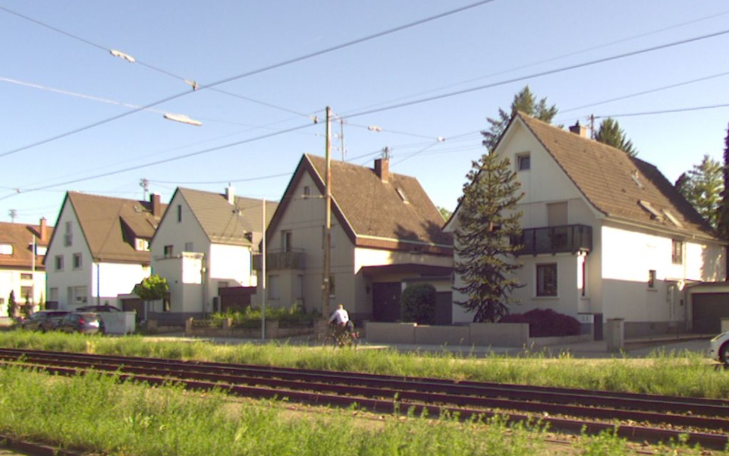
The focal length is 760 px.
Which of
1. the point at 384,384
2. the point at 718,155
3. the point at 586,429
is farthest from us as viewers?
the point at 718,155

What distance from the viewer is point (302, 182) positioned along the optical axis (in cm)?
4595

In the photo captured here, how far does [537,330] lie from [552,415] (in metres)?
17.9

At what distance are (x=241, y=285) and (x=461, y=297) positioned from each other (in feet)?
71.1

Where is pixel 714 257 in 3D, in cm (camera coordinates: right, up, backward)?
(1989, -162, -4208)

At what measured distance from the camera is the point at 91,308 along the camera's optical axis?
6366 centimetres

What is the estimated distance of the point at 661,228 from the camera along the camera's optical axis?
36858mm

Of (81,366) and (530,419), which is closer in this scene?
(530,419)

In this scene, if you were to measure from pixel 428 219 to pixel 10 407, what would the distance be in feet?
136

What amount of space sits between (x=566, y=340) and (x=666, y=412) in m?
17.8

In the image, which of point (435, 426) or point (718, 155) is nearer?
point (435, 426)

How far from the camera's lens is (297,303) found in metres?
45.2

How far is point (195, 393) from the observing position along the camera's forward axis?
1704 cm

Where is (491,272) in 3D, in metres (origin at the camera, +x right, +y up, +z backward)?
(5.35, -1.84, -31.46)

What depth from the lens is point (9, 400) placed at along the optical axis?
1117 centimetres

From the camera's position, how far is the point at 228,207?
58.0 meters

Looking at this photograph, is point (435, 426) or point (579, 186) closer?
point (435, 426)

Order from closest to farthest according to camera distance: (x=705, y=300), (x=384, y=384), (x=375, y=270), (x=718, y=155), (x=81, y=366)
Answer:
(x=384, y=384)
(x=81, y=366)
(x=705, y=300)
(x=375, y=270)
(x=718, y=155)

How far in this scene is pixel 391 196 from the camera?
49696 mm

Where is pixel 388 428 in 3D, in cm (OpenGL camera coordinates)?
(35, -280, -1073)

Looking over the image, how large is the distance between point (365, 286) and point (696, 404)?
1230 inches

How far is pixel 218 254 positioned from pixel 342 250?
1303 cm

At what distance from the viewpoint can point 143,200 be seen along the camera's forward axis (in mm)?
72506
